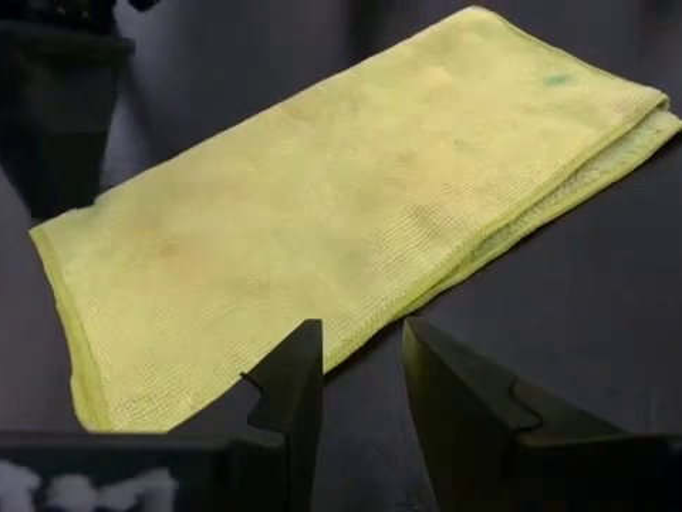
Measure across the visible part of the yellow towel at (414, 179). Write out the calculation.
True size: about 30.6 cm
Edge pixels: (71, 355), (615, 77)
Apparent size = sqrt((615 - 71)^2 + (355 - 77)^2) = 611 px
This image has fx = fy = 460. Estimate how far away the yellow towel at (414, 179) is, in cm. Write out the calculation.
Depth = focal length * true size / apparent size = 460 * 30.6 / 611 = 23.0 cm
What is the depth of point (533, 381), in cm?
15.9
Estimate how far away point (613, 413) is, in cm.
14.8
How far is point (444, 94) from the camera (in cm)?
26.5
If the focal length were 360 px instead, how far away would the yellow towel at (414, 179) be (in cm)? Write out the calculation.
Depth = focal length * true size / apparent size = 360 * 30.6 / 611 = 18.0 cm
